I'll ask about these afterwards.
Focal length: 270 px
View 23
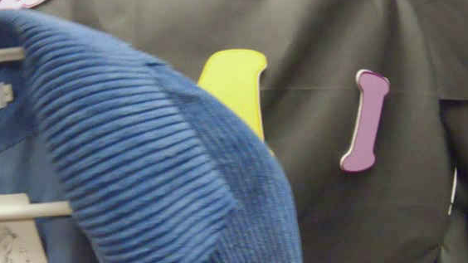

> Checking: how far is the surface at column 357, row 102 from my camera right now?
60.9 cm
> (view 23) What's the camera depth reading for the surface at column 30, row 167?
10.0 cm
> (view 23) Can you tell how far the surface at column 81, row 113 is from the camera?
7.3 cm
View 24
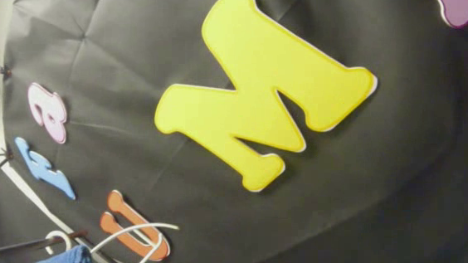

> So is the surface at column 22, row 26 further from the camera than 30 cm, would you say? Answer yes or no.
yes
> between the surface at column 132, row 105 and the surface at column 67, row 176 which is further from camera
the surface at column 67, row 176
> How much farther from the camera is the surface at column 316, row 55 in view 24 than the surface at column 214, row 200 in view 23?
29.4 cm
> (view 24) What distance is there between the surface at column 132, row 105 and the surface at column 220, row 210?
33.8 cm
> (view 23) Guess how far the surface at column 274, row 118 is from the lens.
57.3 cm
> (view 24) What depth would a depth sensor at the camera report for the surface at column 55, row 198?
91.7 cm
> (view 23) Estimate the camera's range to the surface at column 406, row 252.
61.2 cm
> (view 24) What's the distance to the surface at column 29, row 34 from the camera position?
59.7 cm
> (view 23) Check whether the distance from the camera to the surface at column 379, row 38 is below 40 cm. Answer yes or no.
no
